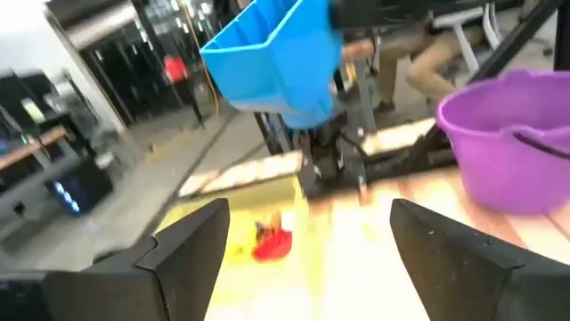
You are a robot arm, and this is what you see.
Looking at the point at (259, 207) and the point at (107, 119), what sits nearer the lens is the point at (259, 207).
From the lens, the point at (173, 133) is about 16.2 feet away.
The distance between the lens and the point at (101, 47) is 15.6 feet.
